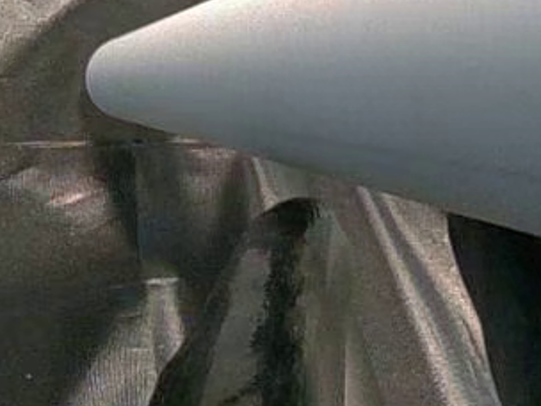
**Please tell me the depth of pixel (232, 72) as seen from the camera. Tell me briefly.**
0.083 m from the camera.

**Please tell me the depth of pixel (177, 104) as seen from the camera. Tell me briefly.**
0.095 m from the camera.

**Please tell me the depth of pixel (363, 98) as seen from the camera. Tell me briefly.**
0.068 m from the camera.

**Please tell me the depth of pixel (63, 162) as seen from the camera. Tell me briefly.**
0.145 m from the camera.

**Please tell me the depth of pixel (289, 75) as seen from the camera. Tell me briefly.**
0.075 m from the camera.

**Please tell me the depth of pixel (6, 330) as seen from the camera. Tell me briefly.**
0.125 m from the camera.

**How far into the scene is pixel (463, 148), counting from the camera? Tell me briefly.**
I'd estimate 0.063 m.

